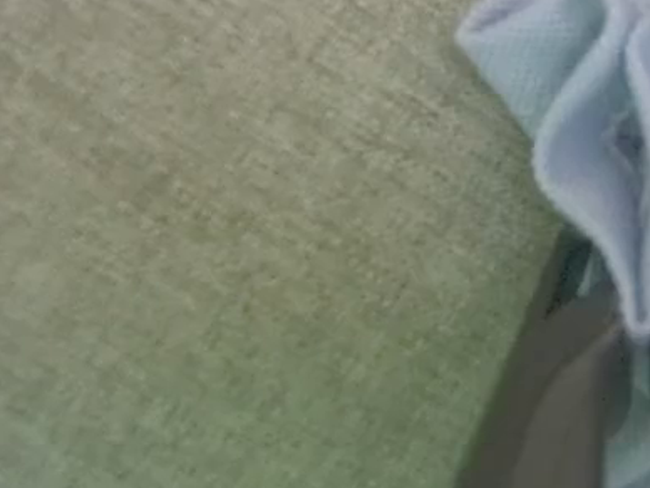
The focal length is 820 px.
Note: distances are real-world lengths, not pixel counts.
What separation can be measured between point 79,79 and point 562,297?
0.058m

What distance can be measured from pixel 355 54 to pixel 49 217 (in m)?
0.037

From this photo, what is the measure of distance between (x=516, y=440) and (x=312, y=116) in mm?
46

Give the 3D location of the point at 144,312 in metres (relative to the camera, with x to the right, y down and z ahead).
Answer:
(-0.019, 0.007, 0.104)

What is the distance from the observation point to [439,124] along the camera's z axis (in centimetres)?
9.7

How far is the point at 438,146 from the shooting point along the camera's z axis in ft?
0.320

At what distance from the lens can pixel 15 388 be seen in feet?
0.351

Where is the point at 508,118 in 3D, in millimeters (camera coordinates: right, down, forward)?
(21, -15, 96)

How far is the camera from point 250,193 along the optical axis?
0.100 meters

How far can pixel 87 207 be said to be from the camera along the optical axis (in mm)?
102

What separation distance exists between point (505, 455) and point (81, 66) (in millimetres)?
63

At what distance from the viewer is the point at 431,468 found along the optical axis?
104 millimetres

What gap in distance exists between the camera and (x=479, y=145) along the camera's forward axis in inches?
3.82

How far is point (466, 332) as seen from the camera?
0.101 m

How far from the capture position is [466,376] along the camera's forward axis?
102mm

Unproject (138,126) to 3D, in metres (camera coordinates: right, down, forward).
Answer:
(-0.020, -0.013, 0.101)
